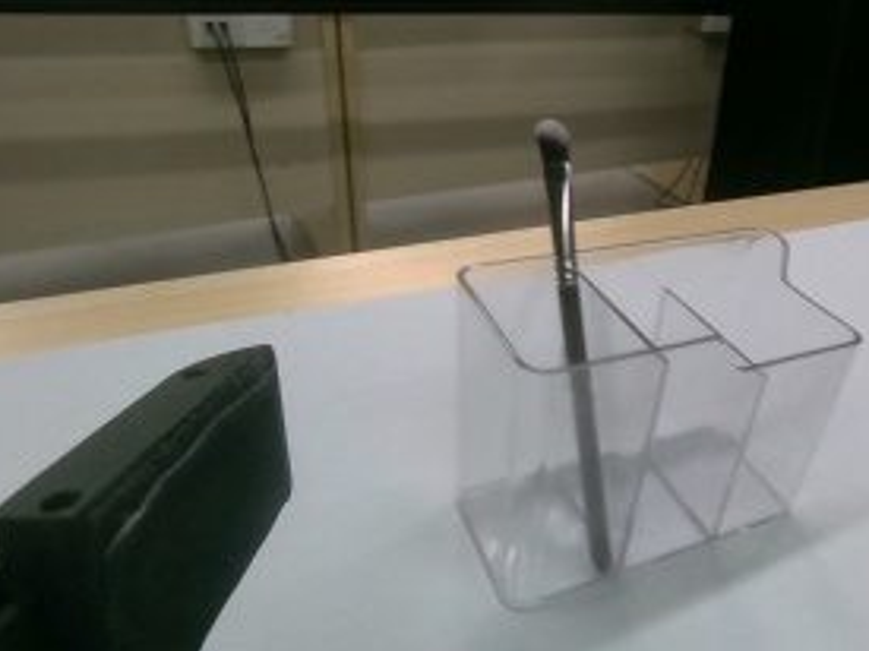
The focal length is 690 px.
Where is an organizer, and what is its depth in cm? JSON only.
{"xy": [712, 371], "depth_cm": 20.3}
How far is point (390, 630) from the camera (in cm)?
21.9
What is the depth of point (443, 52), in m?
1.440
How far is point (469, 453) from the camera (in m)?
0.239
